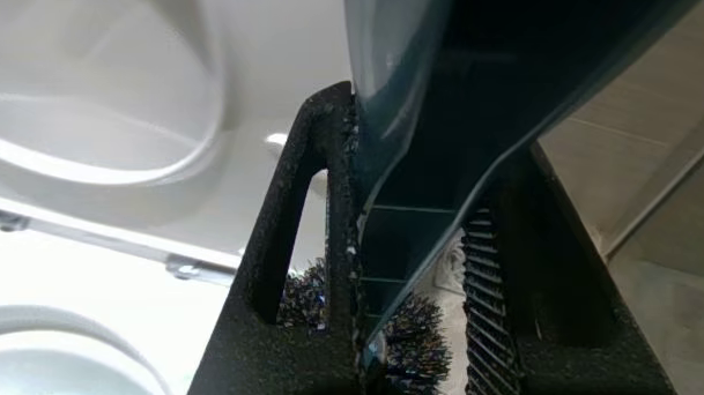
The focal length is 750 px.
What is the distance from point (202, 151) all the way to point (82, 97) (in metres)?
0.082

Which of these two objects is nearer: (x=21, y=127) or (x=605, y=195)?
(x=21, y=127)

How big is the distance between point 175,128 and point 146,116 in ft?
0.060

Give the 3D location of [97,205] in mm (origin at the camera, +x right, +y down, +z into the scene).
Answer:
(-174, 4, 503)

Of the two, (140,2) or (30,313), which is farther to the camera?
(30,313)

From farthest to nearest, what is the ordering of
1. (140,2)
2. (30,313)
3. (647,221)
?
(647,221) > (30,313) > (140,2)

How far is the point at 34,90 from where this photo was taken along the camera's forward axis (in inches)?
17.10

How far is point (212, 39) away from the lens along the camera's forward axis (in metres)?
0.332

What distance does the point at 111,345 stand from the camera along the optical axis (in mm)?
591

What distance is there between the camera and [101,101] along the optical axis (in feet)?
1.413

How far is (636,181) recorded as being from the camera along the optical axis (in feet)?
2.806

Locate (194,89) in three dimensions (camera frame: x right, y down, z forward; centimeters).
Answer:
(-8.8, -6.1, 40.8)

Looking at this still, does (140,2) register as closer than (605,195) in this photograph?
Yes

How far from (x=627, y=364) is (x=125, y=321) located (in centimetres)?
51.1

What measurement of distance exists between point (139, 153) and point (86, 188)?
0.201ft

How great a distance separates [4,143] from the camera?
0.461 m

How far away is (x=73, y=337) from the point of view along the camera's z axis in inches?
23.69

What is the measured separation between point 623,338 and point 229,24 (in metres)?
0.274

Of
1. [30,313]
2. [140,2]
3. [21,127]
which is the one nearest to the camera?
[140,2]

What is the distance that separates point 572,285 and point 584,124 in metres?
0.752

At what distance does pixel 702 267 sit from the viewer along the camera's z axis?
94.1cm

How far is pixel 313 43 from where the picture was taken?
33.3 cm

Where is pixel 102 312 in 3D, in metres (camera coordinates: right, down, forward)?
(-0.184, 0.083, 0.547)
